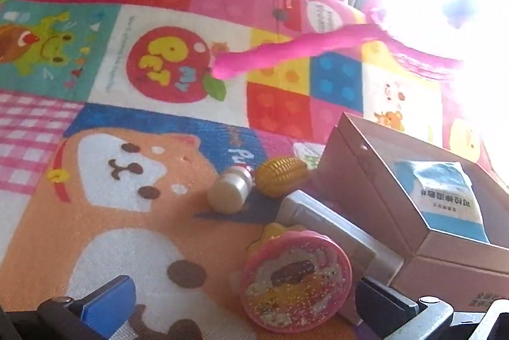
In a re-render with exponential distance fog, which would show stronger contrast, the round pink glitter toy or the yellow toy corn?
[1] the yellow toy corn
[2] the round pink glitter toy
2
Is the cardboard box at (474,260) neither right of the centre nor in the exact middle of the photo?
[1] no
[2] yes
1
